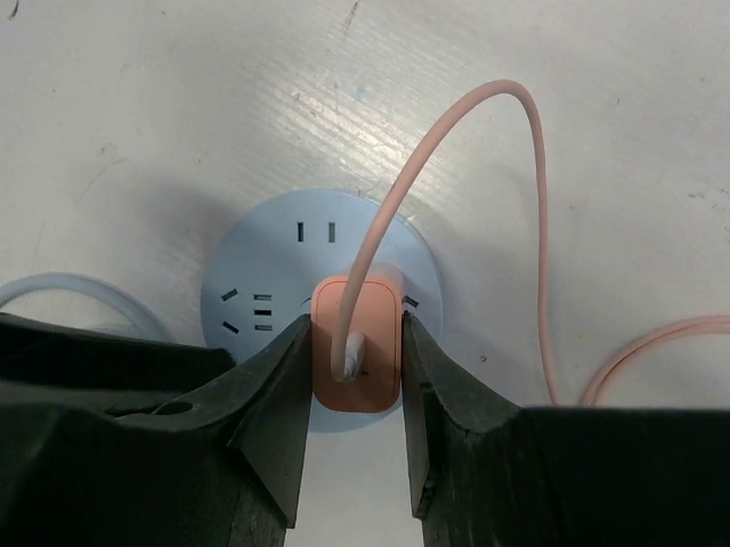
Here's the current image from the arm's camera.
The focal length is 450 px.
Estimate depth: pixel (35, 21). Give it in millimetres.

About 214 mm.

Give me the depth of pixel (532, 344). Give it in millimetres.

About 197 mm.

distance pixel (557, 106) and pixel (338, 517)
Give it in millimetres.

About 215 mm.

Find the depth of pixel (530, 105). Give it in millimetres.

About 186 mm.

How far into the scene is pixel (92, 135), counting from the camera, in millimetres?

About 216 mm.

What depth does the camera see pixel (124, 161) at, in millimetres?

About 215 mm.

